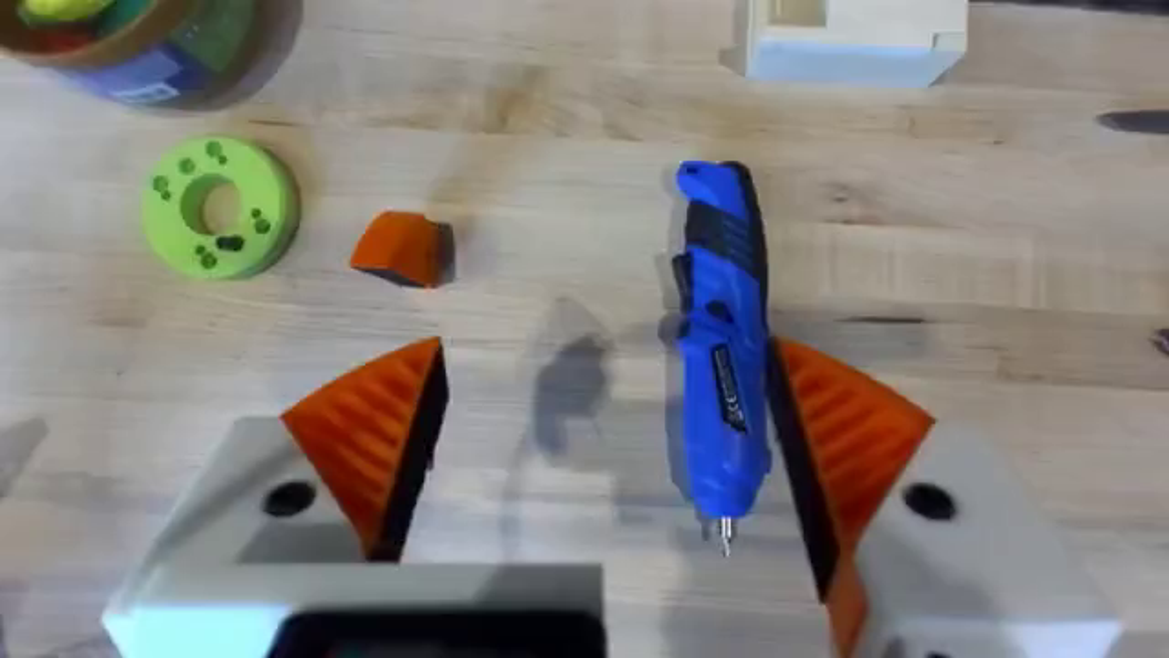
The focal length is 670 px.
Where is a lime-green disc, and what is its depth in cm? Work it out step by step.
Pixel: (209, 163)
Endpoints: (143, 208), (298, 208)
Span in pixels = 298 − 143 = 155 px
Real span ≈ 9.1 cm
Distance from the camera = focal length × real span / span in pixels = 670 × 9.1 / 155 = 39.3 cm
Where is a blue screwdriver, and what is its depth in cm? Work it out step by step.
Pixel: (720, 265)
Endpoints: (717, 162), (726, 553)
Span in pixels = √((726 − 717)² + (553 − 162)²) = 391 px
Real span ≈ 23.0 cm
Distance from the camera = focal length × real span / span in pixels = 670 × 23.0 / 391 = 39.4 cm
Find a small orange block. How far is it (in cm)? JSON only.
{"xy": [399, 253], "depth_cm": 34.7}
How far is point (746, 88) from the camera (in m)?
0.422
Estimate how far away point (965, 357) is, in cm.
40.8
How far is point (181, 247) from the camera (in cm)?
40.3
